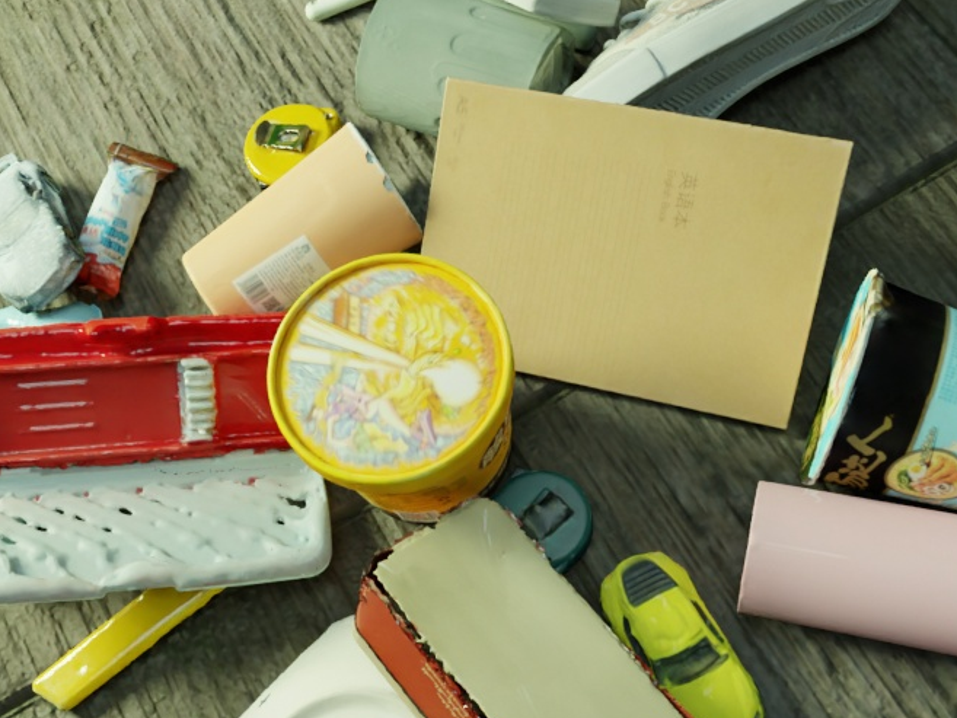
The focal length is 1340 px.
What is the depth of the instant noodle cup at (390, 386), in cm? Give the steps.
Opposite edges: (406, 253), (406, 520)
True size ≈ 13.6 cm
Size in pixels = 520 - 253 = 267 px
Depth = focal length * true size / size in pixels = 1340 * 13.6 / 267 = 68.3 cm
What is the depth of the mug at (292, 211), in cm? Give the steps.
Opposite edges: (201, 298), (391, 179)
True size ≈ 12.7 cm
Size in pixels = sqrt((391 - 201)^2 + (298 - 179)^2) = 224 px
Depth = focal length * true size / size in pixels = 1340 * 12.7 / 224 = 76.0 cm
